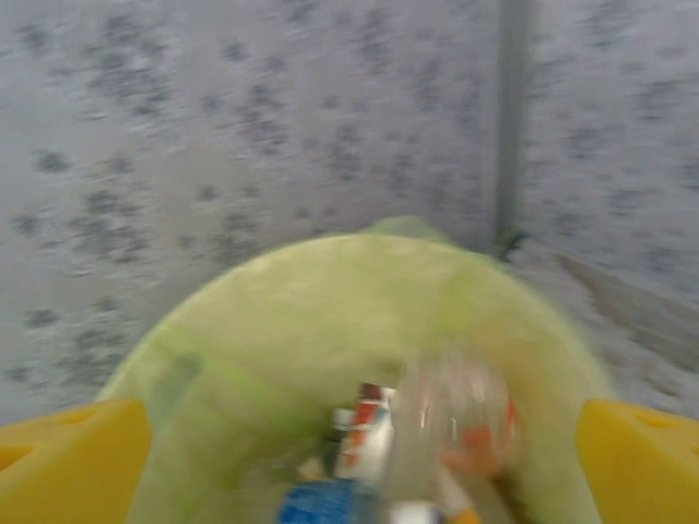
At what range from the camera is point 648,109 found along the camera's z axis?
1.351ft

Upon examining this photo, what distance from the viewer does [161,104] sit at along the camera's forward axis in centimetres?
23.2

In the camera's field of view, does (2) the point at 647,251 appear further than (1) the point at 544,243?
No

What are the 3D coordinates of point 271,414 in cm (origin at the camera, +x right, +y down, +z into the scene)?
(-6.9, 12.5, 35.3)

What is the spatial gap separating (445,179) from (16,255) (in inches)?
15.70

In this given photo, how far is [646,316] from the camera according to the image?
0.506 meters

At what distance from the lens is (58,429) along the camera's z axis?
75mm

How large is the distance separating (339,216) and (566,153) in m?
0.306

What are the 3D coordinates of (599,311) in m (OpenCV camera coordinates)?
(0.300, 0.060, 0.523)

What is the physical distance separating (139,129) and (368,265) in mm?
153

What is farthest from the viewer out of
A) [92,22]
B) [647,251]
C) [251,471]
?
[647,251]

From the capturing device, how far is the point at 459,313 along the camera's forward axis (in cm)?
26.9

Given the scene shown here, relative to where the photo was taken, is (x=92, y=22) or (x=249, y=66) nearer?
(x=92, y=22)

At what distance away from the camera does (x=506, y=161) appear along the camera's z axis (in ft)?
1.809

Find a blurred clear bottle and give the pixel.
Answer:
(459,420)

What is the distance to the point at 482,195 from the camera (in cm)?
57.7

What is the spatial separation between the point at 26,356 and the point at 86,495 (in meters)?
0.208

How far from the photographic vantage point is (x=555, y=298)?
548mm

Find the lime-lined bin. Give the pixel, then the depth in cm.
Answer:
[328, 273], 28.6 cm
